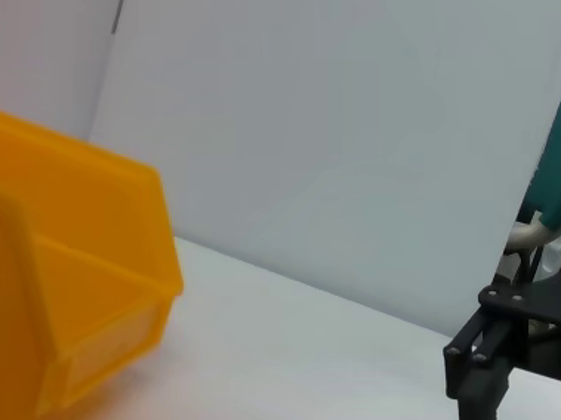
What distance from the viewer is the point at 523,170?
2.530 feet

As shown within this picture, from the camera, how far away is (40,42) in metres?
0.73

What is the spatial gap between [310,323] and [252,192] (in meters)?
0.17

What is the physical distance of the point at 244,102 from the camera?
818 millimetres

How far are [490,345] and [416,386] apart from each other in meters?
0.29

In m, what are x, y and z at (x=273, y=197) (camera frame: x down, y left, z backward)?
(-0.012, 0.007, -0.823)

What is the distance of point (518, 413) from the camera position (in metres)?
0.65

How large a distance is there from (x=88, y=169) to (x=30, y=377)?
0.487ft

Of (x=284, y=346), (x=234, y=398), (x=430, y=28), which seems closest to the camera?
(x=234, y=398)

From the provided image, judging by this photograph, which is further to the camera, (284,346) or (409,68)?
(409,68)

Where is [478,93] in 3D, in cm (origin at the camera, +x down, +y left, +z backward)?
(-10.0, -17.0, -76.9)

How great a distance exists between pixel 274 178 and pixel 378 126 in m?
0.11

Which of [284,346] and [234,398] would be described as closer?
[234,398]

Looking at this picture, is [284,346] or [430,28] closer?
[284,346]

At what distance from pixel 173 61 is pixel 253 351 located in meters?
0.32

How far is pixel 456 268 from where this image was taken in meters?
0.79

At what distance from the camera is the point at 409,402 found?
0.61 metres

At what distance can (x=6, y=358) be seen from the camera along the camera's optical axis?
400 millimetres

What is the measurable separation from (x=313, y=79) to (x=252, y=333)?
0.26 metres

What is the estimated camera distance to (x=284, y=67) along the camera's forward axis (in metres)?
0.81

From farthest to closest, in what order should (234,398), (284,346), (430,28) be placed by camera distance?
(430,28) → (284,346) → (234,398)

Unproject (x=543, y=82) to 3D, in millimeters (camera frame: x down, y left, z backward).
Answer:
(-108, -222, -756)

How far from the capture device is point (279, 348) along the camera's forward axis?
63.6 cm
